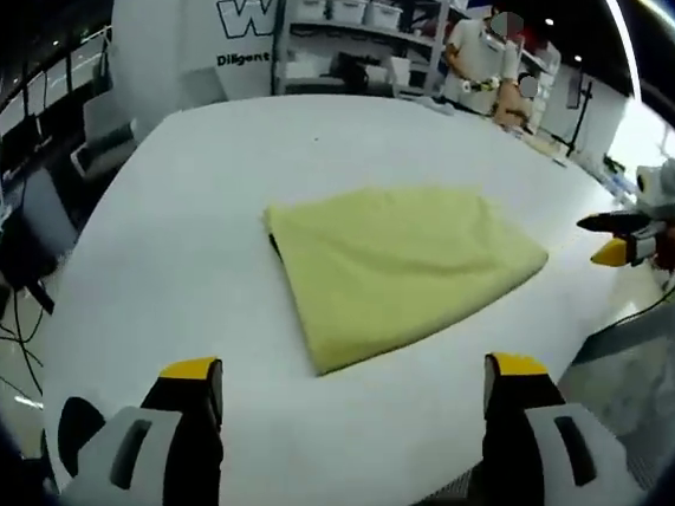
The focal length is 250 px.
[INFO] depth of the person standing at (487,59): 0.95 m
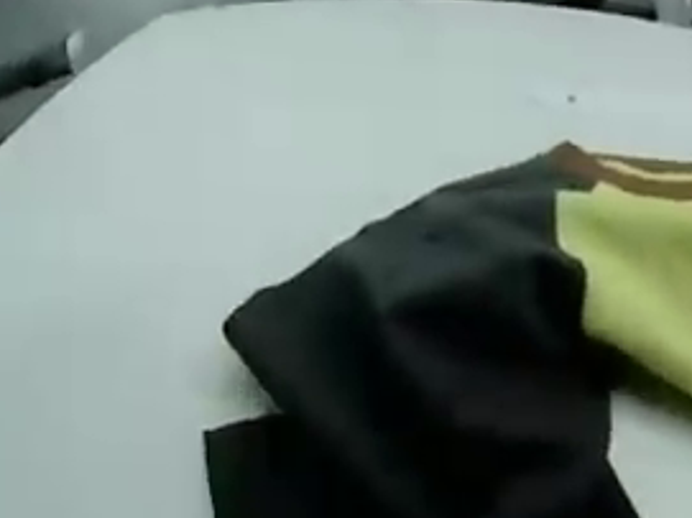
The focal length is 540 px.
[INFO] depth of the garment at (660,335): 0.15 m
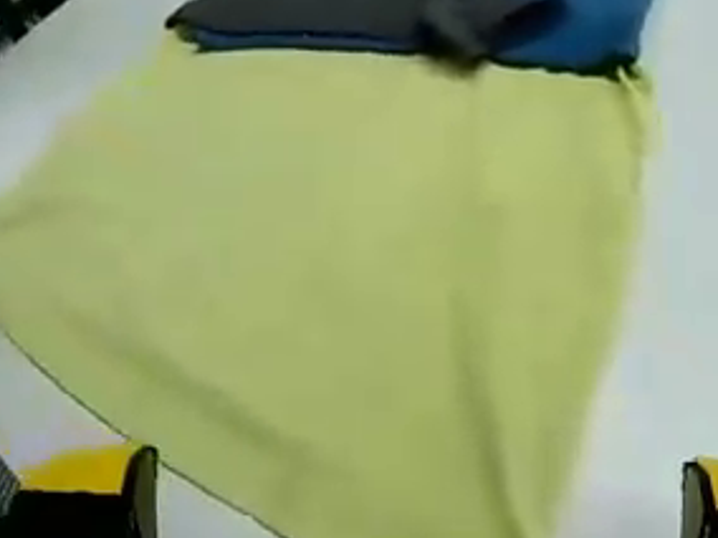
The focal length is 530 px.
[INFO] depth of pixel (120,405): 0.19 m
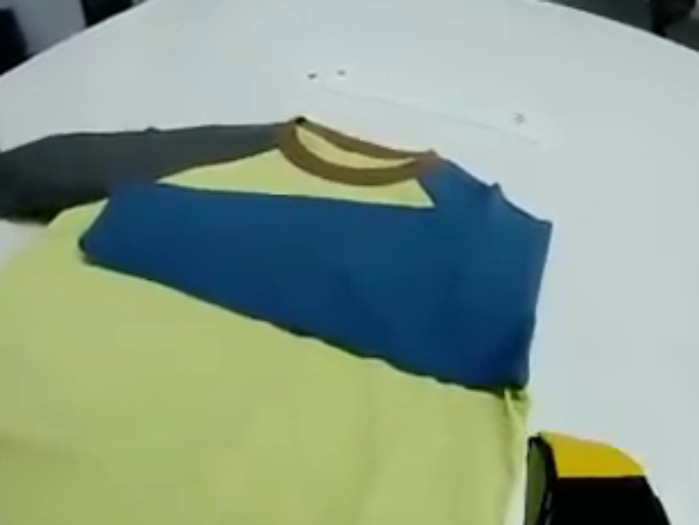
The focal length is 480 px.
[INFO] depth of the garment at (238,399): 0.23 m
